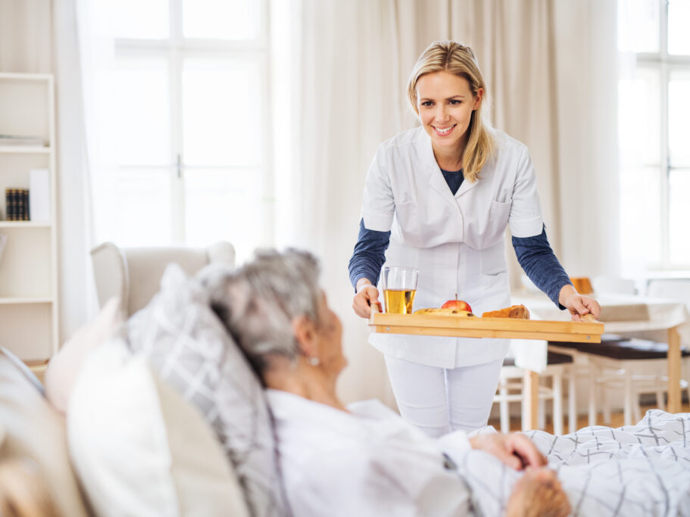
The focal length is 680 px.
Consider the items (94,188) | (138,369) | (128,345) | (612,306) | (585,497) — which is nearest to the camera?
(138,369)

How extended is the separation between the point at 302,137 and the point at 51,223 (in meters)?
1.45

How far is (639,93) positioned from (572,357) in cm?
208

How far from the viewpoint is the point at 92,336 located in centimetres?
117

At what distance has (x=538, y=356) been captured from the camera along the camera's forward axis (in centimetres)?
306

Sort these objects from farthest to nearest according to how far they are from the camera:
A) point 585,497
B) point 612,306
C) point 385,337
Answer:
point 612,306 → point 385,337 → point 585,497

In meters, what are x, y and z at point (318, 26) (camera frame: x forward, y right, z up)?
(3.93, -0.15, 1.35)

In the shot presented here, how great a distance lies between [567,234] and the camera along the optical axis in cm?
420

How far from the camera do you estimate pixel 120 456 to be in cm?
84

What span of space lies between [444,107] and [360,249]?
474 mm

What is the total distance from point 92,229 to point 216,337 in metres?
2.98

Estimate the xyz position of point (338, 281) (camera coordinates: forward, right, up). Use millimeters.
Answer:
(3982, -36, -134)

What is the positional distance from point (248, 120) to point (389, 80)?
0.88 m

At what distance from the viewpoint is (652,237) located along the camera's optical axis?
454 centimetres

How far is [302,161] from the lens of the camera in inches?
155

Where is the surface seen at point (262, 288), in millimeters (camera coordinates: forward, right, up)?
(1105, -135, -48)

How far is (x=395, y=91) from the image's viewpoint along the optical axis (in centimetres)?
396

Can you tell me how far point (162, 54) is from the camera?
3.99 meters

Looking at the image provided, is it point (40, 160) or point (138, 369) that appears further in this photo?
point (40, 160)

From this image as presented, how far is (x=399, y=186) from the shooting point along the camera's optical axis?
1996mm

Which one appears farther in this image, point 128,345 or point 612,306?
point 612,306

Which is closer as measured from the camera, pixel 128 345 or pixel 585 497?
pixel 128 345

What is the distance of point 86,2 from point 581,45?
9.51ft
